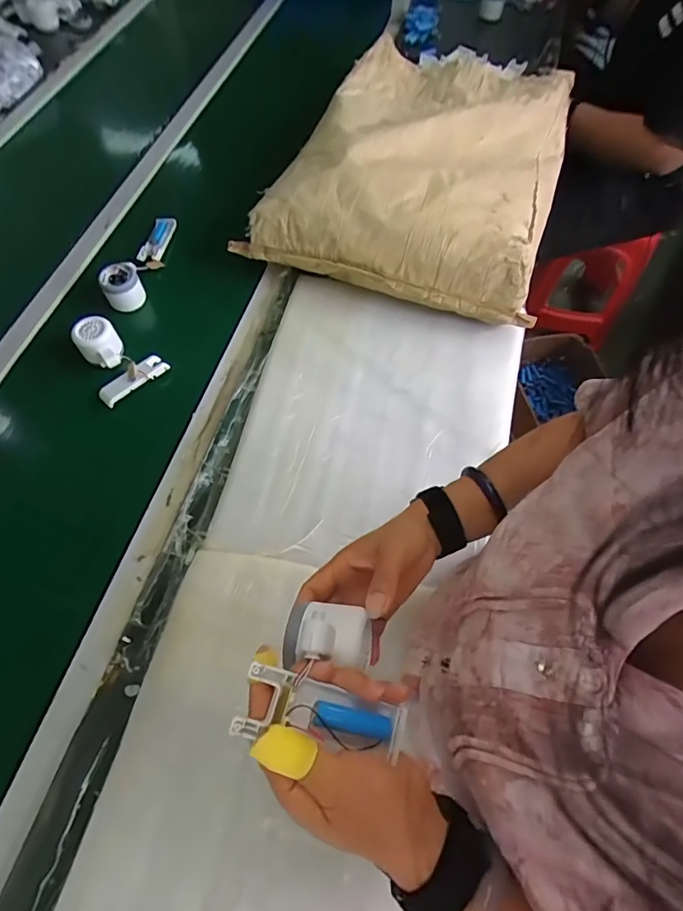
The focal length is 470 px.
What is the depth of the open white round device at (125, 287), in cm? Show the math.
Edge pixels: (112, 264), (132, 312)
Actual size ≈ 8.5 cm
Apparent size = sqrt((132 - 112)^2 + (312 - 264)^2) = 52 px
Distance = focal length * actual size / apparent size = 470 * 8.5 / 52 = 76.8 cm
